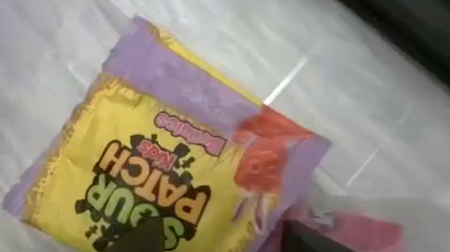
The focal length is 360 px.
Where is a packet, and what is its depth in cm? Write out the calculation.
Location: (170, 149)
Edges: (73, 112), (259, 246)
Size in pixels = sqrt((259 - 73)^2 + (246 - 112)^2) = 229 px
Real size ≈ 7.2 cm
Distance from the camera = focal length * real size / size in pixels = 360 * 7.2 / 229 = 11.3 cm
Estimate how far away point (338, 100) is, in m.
0.11
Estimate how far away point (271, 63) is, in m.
0.11
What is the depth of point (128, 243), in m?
0.08
